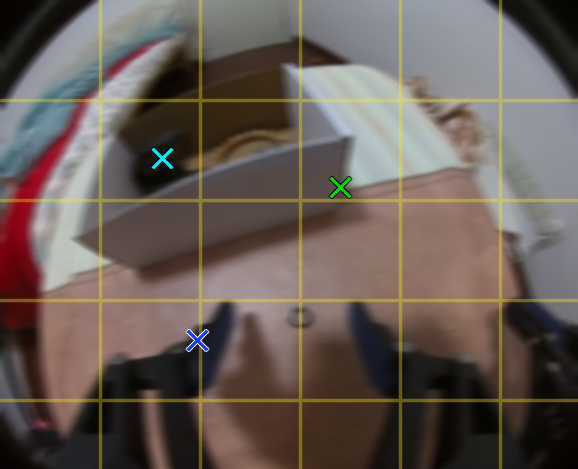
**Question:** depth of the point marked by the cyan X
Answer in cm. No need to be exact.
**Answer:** 15

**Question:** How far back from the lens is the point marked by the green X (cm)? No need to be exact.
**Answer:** 14

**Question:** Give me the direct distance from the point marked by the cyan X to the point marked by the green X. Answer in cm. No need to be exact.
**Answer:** 15

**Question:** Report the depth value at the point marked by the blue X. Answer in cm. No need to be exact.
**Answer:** 8

